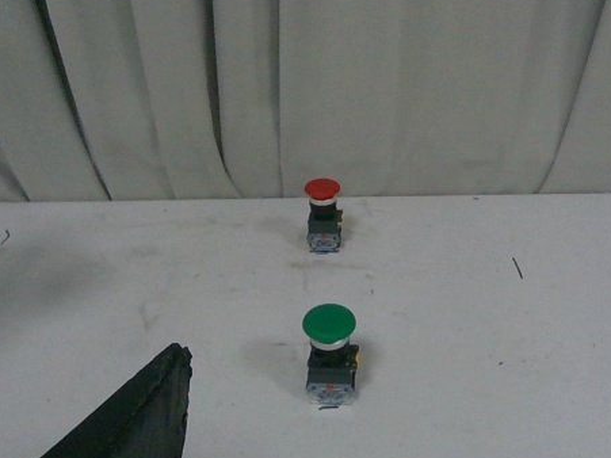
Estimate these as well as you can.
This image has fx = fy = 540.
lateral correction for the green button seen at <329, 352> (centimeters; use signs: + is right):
-1.9
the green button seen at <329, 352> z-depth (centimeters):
38.3
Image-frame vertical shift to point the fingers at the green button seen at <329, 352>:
down
